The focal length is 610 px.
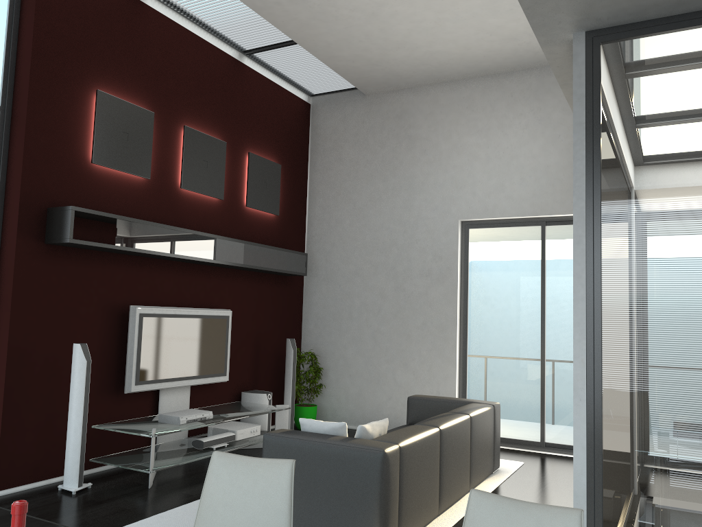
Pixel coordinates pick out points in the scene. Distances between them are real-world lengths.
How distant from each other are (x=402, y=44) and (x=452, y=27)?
2.11 feet

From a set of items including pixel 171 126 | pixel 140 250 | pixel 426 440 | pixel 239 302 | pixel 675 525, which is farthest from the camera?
pixel 239 302

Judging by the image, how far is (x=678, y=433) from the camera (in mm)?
2311

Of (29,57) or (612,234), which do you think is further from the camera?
(29,57)

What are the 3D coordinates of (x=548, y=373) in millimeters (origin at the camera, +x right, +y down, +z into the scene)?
(2275, 1270, 7016)

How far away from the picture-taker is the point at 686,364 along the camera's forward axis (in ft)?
7.61

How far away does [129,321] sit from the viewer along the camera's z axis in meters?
5.65

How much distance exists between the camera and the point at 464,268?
7.58 metres

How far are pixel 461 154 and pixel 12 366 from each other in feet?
17.7

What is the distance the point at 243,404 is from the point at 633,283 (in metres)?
5.29

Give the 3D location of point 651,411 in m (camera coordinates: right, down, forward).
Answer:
(1.17, 0.57, 2.36)

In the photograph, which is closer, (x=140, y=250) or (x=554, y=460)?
(x=140, y=250)

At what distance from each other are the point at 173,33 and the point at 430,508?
5.24 meters

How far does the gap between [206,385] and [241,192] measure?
2.31 metres

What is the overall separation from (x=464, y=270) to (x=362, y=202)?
5.53 ft

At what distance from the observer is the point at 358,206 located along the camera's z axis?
8260mm

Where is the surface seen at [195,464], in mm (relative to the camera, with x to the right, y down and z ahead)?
(-1499, 1927, 5842)

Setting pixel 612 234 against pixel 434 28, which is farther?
pixel 434 28

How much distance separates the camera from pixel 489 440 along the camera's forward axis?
5.65 m

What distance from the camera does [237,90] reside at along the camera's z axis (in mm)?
7320

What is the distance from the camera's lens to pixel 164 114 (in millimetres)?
6262

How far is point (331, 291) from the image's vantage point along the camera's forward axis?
8.33 metres

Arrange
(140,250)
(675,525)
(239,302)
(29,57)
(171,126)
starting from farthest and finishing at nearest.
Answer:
(239,302)
(171,126)
(140,250)
(29,57)
(675,525)
